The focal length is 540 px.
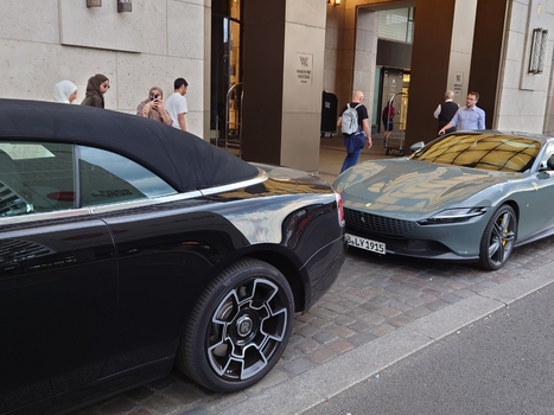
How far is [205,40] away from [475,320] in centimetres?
726

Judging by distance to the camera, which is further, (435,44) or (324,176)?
(435,44)

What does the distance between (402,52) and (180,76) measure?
21193 mm

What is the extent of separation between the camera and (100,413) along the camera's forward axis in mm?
2951

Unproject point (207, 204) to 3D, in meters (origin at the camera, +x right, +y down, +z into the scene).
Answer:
(-0.38, -0.02, 2.92)

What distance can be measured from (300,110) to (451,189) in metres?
6.37

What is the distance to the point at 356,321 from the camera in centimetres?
426

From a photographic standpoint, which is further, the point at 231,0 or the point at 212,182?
the point at 231,0

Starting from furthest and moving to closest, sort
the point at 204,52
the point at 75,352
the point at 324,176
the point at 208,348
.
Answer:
the point at 324,176 → the point at 204,52 → the point at 208,348 → the point at 75,352

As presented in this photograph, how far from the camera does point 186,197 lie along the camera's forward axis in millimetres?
2900

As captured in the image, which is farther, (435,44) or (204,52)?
(435,44)

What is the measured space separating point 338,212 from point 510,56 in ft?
55.5

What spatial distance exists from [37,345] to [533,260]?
222 inches

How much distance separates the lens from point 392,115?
20.4m

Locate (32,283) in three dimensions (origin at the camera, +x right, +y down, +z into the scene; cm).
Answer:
(-100, 31, 222)

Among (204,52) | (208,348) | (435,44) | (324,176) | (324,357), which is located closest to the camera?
(208,348)

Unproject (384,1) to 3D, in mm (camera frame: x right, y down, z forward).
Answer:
(4263, -8124, 21218)

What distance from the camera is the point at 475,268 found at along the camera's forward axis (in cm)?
575

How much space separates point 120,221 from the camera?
2.55 metres

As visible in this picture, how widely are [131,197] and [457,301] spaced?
325 cm

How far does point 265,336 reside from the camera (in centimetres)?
330

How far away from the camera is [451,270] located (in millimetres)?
5667

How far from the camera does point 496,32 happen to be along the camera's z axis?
1782cm
